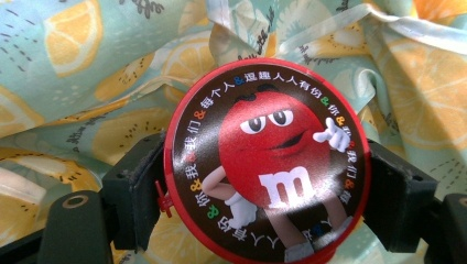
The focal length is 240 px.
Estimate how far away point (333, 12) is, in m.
0.116
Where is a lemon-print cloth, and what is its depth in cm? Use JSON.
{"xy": [104, 58], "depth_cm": 8.0}
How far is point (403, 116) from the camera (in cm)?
11.3
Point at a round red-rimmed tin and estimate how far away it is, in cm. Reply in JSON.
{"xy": [261, 114], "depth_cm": 6.4}
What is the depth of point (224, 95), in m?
0.064
